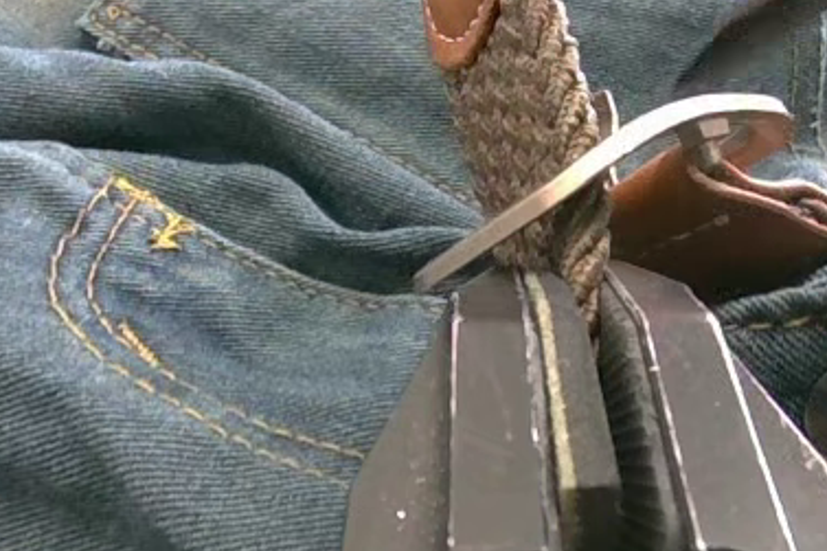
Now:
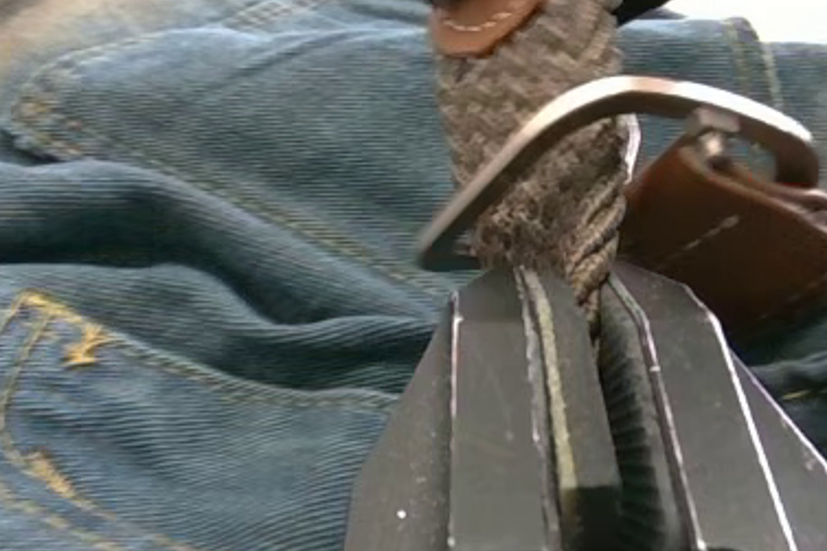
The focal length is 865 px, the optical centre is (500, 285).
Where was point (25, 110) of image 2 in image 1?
[105, 13]
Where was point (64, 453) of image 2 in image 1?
[150, 326]
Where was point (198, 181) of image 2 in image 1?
[276, 88]
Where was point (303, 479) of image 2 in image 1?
[372, 371]
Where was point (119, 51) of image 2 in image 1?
out of view
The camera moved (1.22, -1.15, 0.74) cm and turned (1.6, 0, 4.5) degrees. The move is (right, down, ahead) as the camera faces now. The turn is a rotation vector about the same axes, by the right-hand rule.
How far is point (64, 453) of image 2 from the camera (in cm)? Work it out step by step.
Match in image 1: (150, 326)
Lens distortion: small
Without the rotation = (150, 326) rotated by (-1.6, 0, -4.5) degrees = (154, 378)
Disparity in x = 154 − 64 = 90 px
Pixels from centre = 154 − 500 = -346 px
Depth = (focal length × move right − pixels from centre × move ahead) / disparity = (865 × 1.22 − (-346) × 0.74) / 90 = (1055.3 − (-256.04)) / 90 = 1311.34 / 90 = 14.6 cm
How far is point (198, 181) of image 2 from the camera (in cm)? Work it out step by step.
Match in image 1: (276, 88)
Lens distortion: small
Without the rotation = (276, 88) rotated by (-1.6, 0, -4.5) degrees = (264, 131)
Disparity in x = 264 − 198 = 66 px
Pixels from centre = 264 − 500 = -236 px
Depth = (focal length × move right − pixels from centre × move ahead) / disparity = (865 × 1.22 − (-236) × 0.74) / 66 = (1055.3 − (-174.64)) / 66 = 1229.94 / 66 = 18.6 cm
